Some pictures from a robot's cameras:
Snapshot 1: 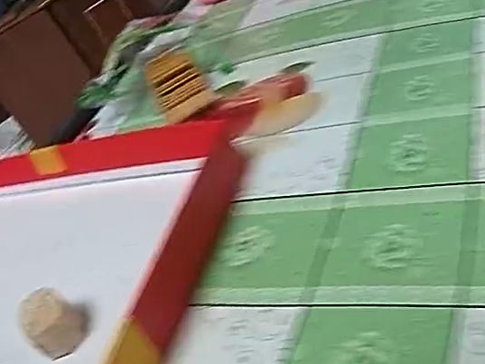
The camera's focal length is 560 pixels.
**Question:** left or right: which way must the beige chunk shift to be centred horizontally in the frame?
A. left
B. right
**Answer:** B

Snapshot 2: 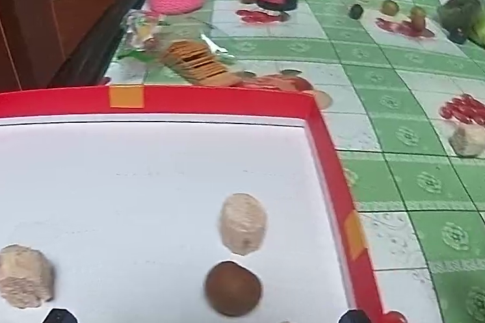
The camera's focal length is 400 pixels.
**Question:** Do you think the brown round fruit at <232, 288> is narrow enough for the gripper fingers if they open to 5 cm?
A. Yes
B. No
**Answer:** A

